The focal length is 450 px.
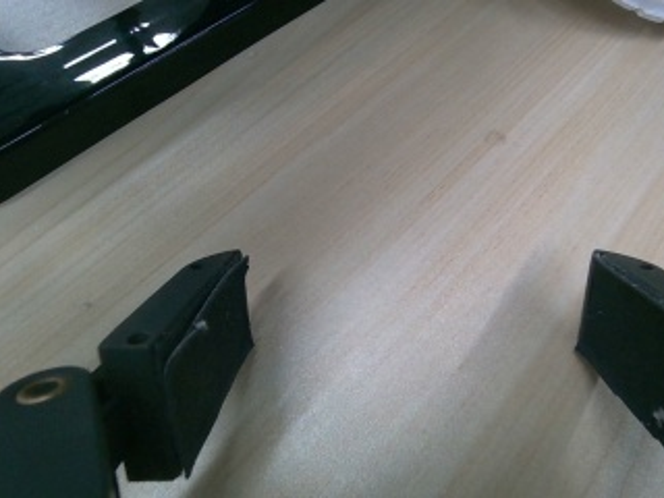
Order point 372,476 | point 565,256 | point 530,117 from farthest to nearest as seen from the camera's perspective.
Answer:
point 530,117 > point 565,256 > point 372,476

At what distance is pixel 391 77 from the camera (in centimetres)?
14.5

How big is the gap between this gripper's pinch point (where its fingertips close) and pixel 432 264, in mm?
7

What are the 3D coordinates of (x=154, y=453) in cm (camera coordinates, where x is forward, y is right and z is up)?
(6.8, -2.6, -3.0)

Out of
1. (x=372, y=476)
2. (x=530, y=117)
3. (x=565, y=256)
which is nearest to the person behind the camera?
(x=372, y=476)

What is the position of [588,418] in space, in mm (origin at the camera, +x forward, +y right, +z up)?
(92, 55, -37)

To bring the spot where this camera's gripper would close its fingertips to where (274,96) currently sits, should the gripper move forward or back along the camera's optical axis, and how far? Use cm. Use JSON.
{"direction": "forward", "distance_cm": 3.2}

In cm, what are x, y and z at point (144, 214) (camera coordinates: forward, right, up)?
(12.6, -5.0, 0.9)

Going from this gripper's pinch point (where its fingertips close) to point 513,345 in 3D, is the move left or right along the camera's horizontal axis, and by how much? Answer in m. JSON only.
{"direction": "right", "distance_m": 0.023}

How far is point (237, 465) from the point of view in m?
0.094

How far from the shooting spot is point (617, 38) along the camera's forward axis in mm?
148

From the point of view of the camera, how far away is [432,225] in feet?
0.388

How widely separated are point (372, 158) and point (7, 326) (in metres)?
0.100

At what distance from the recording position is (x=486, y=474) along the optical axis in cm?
8.9

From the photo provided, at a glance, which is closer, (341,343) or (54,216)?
(341,343)

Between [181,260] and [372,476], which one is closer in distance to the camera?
[372,476]

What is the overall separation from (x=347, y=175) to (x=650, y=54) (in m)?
0.115

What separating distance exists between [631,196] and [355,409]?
3.73 inches

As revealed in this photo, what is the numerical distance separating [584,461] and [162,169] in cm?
12.8

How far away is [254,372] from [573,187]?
0.322 ft

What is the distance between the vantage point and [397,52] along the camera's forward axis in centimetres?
15.1

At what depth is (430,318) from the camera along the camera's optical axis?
10.6cm

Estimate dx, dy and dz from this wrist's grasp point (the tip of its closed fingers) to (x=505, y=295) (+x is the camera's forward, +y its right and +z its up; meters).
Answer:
(-0.005, 0.023, -0.004)

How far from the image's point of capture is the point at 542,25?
154mm

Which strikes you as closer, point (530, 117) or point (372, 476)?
point (372, 476)

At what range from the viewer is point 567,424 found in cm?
9.2

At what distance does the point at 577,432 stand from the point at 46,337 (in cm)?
12.2
